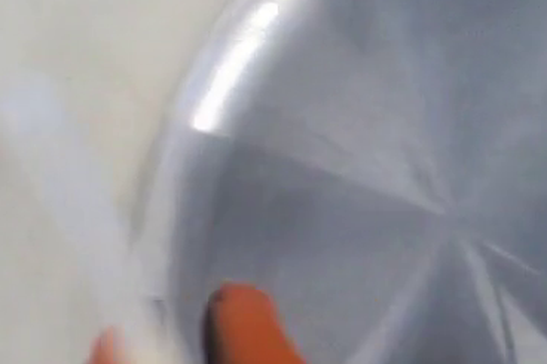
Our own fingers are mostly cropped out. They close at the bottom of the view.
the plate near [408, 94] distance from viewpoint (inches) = 9
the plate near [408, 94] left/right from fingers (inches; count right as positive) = 3
